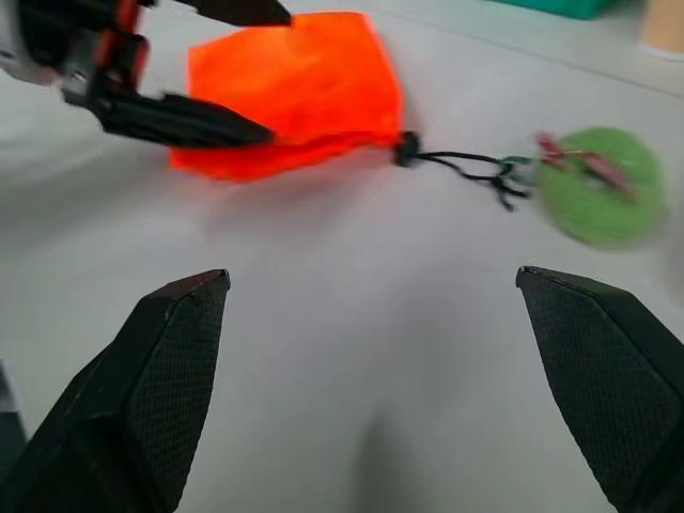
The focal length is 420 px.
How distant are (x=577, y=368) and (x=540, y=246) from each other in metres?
0.13

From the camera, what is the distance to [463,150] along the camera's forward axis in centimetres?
25.3

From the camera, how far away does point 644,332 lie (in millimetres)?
66

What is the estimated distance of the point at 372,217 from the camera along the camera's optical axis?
0.724ft

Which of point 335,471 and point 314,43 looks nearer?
point 335,471

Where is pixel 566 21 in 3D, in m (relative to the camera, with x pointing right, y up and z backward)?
(0.211, 0.215, -0.381)

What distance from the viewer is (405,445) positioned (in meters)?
0.14

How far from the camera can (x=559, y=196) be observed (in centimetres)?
21.0

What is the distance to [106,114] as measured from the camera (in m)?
0.21

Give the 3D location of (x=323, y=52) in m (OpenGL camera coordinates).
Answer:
(-0.010, 0.154, -0.317)

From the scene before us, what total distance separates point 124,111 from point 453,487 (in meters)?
0.21

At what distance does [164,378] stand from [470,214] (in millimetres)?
183

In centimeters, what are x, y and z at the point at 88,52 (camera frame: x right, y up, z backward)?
(-11.3, 9.3, -19.0)

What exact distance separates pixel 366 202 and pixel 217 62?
197 mm

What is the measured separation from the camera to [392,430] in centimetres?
14.6

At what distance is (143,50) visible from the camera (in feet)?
0.69

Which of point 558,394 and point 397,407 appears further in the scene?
point 397,407

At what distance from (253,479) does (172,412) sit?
0.245 ft

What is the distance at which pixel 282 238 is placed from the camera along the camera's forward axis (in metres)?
0.21

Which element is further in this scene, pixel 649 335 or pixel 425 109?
pixel 425 109

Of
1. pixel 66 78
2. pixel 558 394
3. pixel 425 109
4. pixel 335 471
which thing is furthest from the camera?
pixel 425 109

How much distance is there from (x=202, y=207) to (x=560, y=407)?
19.9 cm

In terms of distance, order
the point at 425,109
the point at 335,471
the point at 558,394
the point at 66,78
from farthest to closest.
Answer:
the point at 425,109
the point at 66,78
the point at 335,471
the point at 558,394
